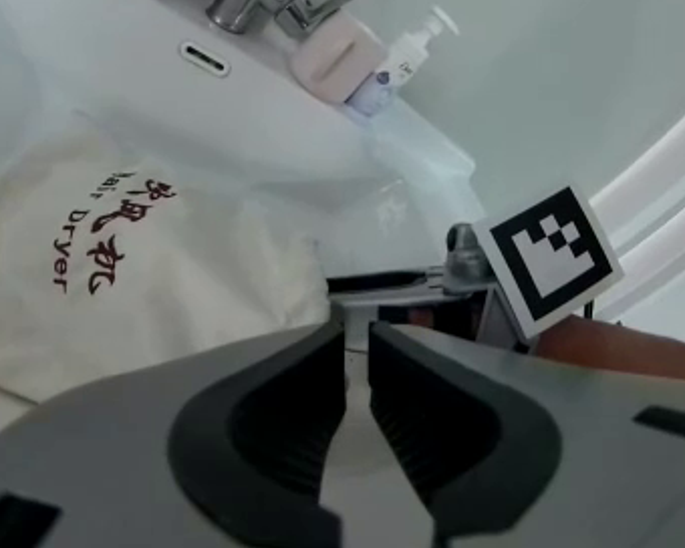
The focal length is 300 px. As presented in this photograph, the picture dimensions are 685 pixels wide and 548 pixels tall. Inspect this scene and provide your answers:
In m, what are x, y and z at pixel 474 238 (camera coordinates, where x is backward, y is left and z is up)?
(-0.195, -0.088, 0.021)

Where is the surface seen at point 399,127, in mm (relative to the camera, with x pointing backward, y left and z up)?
(-454, -96, 237)

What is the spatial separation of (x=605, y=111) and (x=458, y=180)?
0.61 metres

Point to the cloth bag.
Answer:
(83, 268)

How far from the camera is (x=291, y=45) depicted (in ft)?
0.99

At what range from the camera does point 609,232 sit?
0.96 metres

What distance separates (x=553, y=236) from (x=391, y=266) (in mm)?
246

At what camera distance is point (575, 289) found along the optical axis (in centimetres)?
13.4

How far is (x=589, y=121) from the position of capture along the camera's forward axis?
0.66 meters

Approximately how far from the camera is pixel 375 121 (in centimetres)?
39.8

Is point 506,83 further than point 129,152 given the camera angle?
Yes

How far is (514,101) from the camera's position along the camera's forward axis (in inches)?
22.62

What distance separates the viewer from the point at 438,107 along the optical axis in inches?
22.19

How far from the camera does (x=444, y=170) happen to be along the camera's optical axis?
54.2 centimetres

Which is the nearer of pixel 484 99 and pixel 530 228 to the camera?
pixel 530 228

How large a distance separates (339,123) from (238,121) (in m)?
0.12

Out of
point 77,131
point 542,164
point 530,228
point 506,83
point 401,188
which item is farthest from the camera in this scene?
point 542,164

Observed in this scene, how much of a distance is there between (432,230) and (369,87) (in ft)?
0.66
